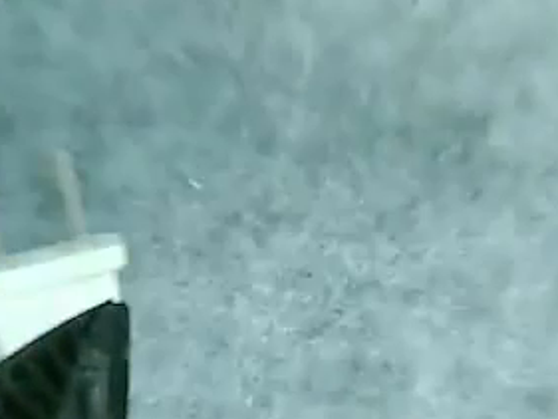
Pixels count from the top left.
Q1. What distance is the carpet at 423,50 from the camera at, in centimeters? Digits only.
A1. 15

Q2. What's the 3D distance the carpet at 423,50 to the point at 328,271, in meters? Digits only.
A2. 0.04

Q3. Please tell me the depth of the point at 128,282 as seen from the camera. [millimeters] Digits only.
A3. 140

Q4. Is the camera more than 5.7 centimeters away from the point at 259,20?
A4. yes

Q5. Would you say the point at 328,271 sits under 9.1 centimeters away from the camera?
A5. no

